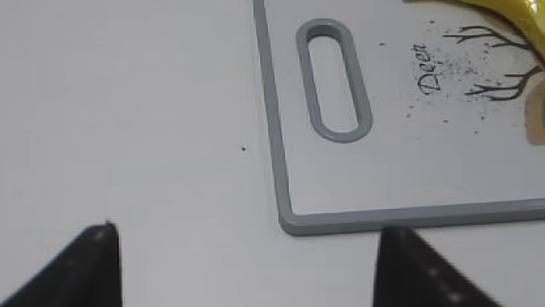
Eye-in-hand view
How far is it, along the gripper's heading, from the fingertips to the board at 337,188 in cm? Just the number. 24.0
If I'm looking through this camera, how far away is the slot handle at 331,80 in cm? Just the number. 43.9
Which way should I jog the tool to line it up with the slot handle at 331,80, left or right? right
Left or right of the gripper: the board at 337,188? right
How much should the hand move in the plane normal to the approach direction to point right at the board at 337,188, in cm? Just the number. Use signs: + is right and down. (5.6, 10.9)
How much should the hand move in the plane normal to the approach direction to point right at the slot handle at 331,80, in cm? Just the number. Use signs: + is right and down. (6.0, 6.6)
